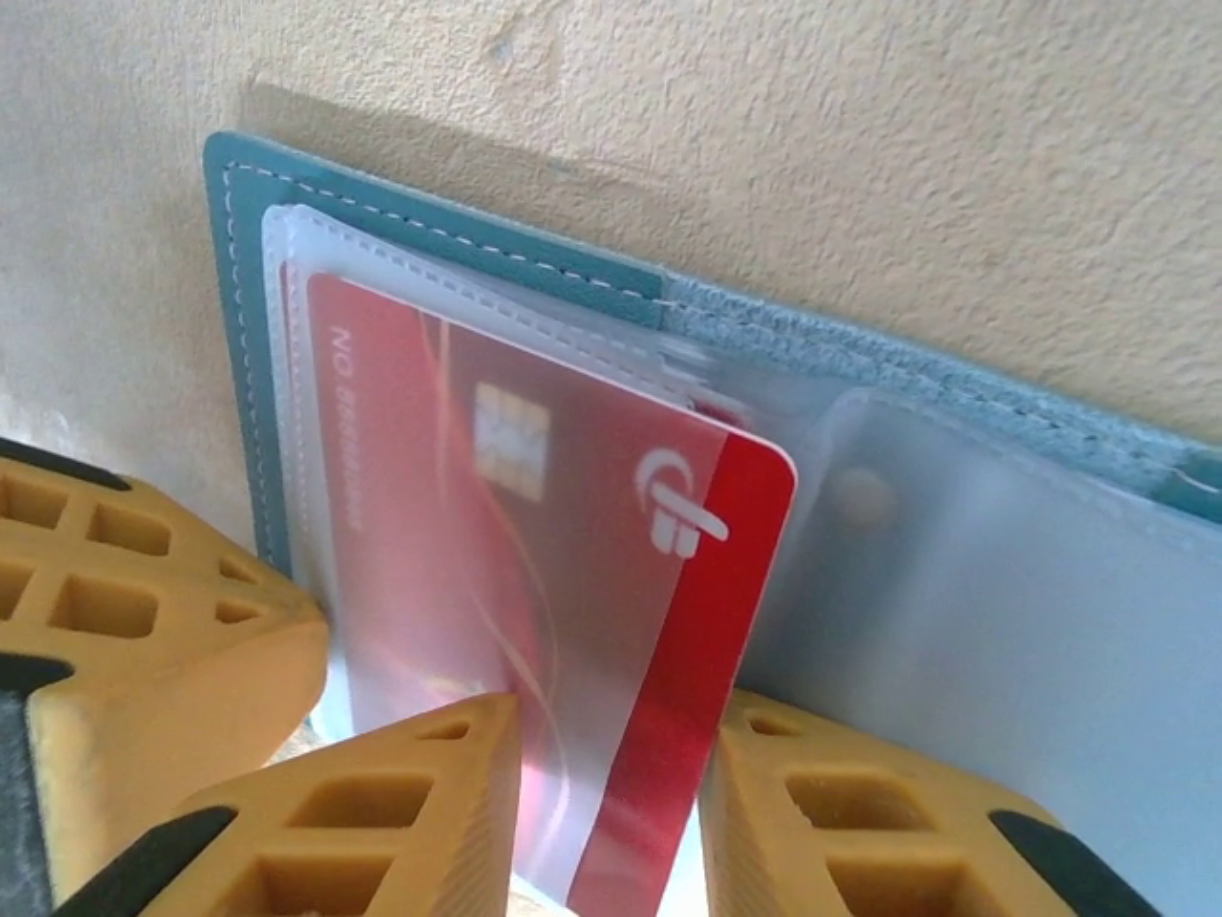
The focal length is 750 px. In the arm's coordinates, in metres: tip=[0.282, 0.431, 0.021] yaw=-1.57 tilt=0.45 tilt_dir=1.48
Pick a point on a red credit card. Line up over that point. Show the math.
Red credit card: pixel (554, 535)
Where the gripper would land: (612, 725)
Offset right in the picture ≈ -0.004 m
Offset up in the picture ≈ 0.029 m
Picture right, in the arm's axes = (cos(yaw), sin(yaw)) = (cos(-1.57), sin(-1.57)) = (0.001, -1.000)
Picture up, in the arm's axes = (-sin(yaw), cos(yaw)) = (1.000, 0.001)
Move = offset right × picture right + offset up × picture up = -0.004 × (0.001, -1.000) + 0.029 × (1.000, 0.001) = (0.029, 0.004) m
Goal = tip + move = (0.282, 0.431) + (0.029, 0.004) = (0.311, 0.435) m
Length of the move = √(0.029² + 0.004²) = 0.029 m
Lined up before the move (within 0.02 m)? 0.029 ≥ 0.02, so no
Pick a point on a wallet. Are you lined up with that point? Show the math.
Wallet: pixel (999, 610)
Where the gripper would land: (612, 725)
Offset right in the picture ≈ 0.039 m
Offset up in the picture ≈ 0.025 m
Picture right, in the arm's axes = (cos(yaw), sin(yaw)) = (cos(-1.57), sin(-1.57)) = (0.001, -1.000)
Picture up, in the arm's axes = (-sin(yaw), cos(yaw)) = (1.000, 0.001)
Move = offset right × picture right + offset up × picture up = 0.039 × (0.001, -1.000) + 0.025 × (1.000, 0.001) = (0.025, -0.039) m
Goal = tip + move = (0.282, 0.431) + (0.025, -0.039) = (0.307, 0.392) m
Length of the move = √(0.025² + (-0.039)²) = 0.046 m
Lined up (within 0.02 m)? 0.046 ≥ 0.02, so no
